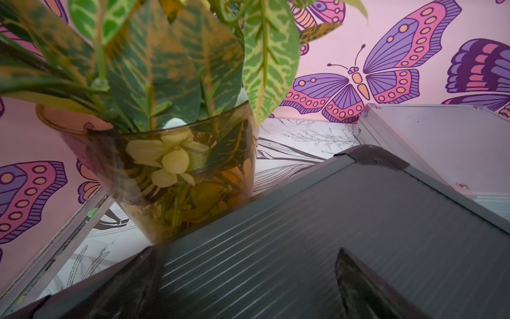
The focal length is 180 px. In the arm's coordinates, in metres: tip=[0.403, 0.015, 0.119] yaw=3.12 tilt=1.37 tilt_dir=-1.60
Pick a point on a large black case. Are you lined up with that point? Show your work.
Large black case: at (331, 221)
Where the gripper would land if lowered vertically: (247, 269)
Offset right in the picture ≈ 0.058 m
Offset up in the picture ≈ 0.028 m
Picture right, in the arm's axes = (cos(yaw), sin(yaw)) = (cos(3.12), sin(3.12)) = (-1.000, 0.022)
Picture up, in the arm's axes = (-sin(yaw), cos(yaw)) = (-0.022, -1.000)
Move = offset right × picture right + offset up × picture up = 0.058 × (-1.000, 0.022) + 0.028 × (-0.022, -1.000) = (-0.059, -0.027) m
Target = tip + move = (0.403, 0.015) + (-0.059, -0.027) = (0.344, -0.012) m
Length of the move = √((-0.059)² + (-0.027)²) = 0.065 m
Lined up (within 0.02 m)? 0.065 ≥ 0.02, so no
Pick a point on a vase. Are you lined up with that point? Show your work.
Vase: at (171, 171)
Where the gripper would land if lowered vertically: (247, 269)
Offset right in the picture ≈ -0.049 m
Offset up in the picture ≈ 0.041 m
Picture right, in the arm's axes = (cos(yaw), sin(yaw)) = (cos(3.12), sin(3.12)) = (-1.000, 0.022)
Picture up, in the arm's axes = (-sin(yaw), cos(yaw)) = (-0.022, -1.000)
Move = offset right × picture right + offset up × picture up = -0.049 × (-1.000, 0.022) + 0.041 × (-0.022, -1.000) = (0.048, -0.042) m
Target = tip + move = (0.403, 0.015) + (0.048, -0.042) = (0.451, -0.027) m
Length of the move = √(0.048² + (-0.042)²) = 0.064 m
Lined up (within 0.02 m)? 0.064 ≥ 0.02, so no
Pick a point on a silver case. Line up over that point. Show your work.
Silver case: at (441, 137)
Where the gripper would land if lowered vertically: (247, 269)
Offset right in the picture ≈ 0.290 m
Offset up in the picture ≈ 0.179 m
Picture right, in the arm's axes = (cos(yaw), sin(yaw)) = (cos(3.12), sin(3.12)) = (-1.000, 0.022)
Picture up, in the arm's axes = (-sin(yaw), cos(yaw)) = (-0.022, -1.000)
Move = offset right × picture right + offset up × picture up = 0.290 × (-1.000, 0.022) + 0.179 × (-0.022, -1.000) = (-0.294, -0.173) m
Target = tip + move = (0.403, 0.015) + (-0.294, -0.173) = (0.109, -0.158) m
Length of the move = √((-0.294)² + (-0.173)²) = 0.341 m
Lined up before moving (within 0.02 m)? 0.341 ≥ 0.02, so no
